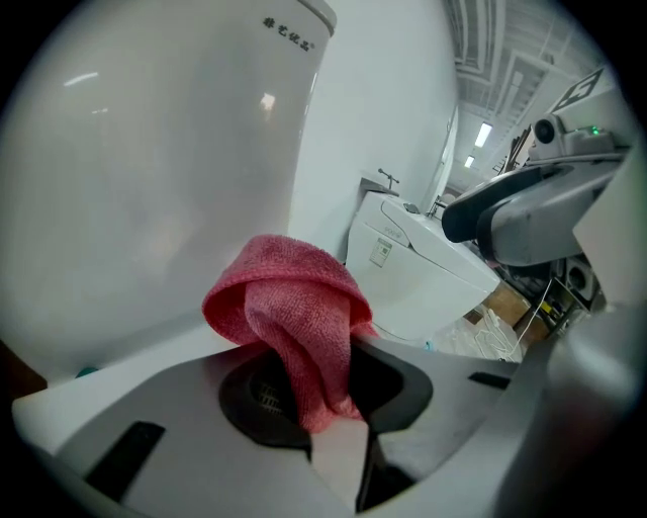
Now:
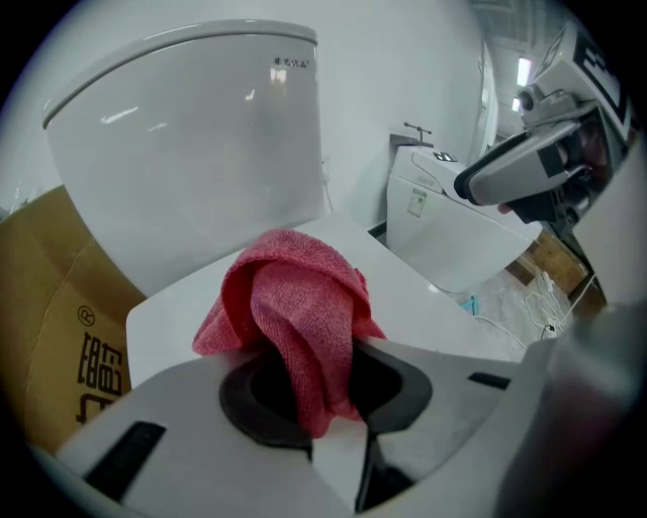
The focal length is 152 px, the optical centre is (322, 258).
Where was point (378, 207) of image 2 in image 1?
[338, 252]
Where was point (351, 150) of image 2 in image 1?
[320, 188]
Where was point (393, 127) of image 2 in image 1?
[365, 172]
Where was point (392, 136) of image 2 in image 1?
[363, 180]
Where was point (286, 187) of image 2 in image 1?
[227, 242]
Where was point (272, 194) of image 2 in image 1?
[199, 253]
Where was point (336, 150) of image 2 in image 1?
[304, 185]
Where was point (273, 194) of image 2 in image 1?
[201, 253]
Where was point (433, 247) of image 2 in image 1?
[393, 297]
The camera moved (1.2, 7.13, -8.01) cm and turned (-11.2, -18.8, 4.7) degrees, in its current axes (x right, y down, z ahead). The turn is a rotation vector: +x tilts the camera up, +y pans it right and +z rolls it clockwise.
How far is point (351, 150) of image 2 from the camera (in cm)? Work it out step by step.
Match in image 1: (320, 188)
Lens distortion: too large to triangulate
Depth by eye: about 47.5 cm
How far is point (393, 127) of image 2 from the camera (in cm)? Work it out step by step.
Match in image 1: (365, 172)
Lens distortion: too large to triangulate
Depth by eye: about 50.8 cm
